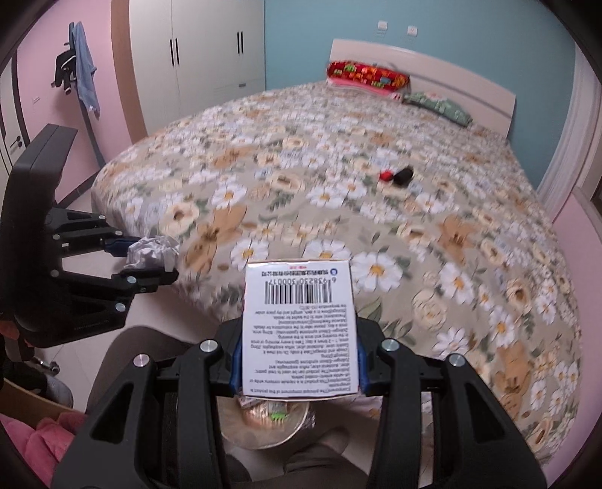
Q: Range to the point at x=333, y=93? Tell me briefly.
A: The range from the camera to the point at x=333, y=93 is 142.9 centimeters.
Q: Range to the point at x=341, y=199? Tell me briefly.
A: The range from the camera to the point at x=341, y=199 is 48.7 centimeters.
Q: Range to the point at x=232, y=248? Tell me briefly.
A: The range from the camera to the point at x=232, y=248 is 38.0 centimeters.
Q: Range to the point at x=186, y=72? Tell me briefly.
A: The range from the camera to the point at x=186, y=72 is 147.7 centimeters.
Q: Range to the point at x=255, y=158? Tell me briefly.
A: The range from the camera to the point at x=255, y=158 is 60.7 centimeters.
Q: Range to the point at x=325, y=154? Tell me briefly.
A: The range from the camera to the point at x=325, y=154 is 62.6 centimeters.
